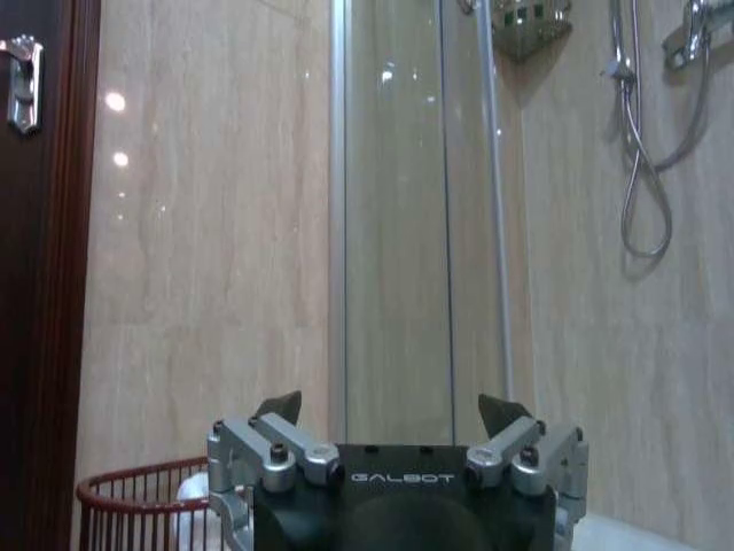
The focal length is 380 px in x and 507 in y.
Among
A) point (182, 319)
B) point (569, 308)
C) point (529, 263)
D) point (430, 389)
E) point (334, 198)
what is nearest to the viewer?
point (430, 389)

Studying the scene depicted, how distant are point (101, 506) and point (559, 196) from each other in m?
1.407

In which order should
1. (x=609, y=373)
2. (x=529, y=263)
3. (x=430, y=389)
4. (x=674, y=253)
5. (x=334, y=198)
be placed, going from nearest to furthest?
(x=430, y=389) → (x=334, y=198) → (x=674, y=253) → (x=609, y=373) → (x=529, y=263)

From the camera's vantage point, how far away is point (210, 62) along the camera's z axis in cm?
84.7

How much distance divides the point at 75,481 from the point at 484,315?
73.7cm

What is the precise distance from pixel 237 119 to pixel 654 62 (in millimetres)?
1226

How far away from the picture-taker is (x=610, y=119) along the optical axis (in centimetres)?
122.3

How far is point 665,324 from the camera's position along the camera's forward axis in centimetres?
106.0

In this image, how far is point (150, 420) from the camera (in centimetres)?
71.7

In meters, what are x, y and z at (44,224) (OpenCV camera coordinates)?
(-0.597, -0.074, 0.674)

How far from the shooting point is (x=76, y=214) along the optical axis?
673 mm

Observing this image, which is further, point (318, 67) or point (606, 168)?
point (606, 168)

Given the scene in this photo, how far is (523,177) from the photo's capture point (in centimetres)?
144.5

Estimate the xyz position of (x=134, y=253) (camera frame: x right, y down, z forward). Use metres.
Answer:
(-0.469, -0.038, 0.731)

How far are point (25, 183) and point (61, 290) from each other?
217 mm

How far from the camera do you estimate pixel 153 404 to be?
2.368ft

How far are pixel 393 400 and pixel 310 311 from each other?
27.9 cm

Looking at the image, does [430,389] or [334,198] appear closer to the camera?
[430,389]

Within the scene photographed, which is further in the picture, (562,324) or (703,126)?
(562,324)

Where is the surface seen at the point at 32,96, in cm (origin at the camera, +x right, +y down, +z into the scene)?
(-67.2, -26.9, 73.4)

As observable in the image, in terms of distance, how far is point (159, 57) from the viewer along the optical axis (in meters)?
0.791

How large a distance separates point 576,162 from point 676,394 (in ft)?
2.041

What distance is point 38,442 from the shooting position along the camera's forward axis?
24.49 inches
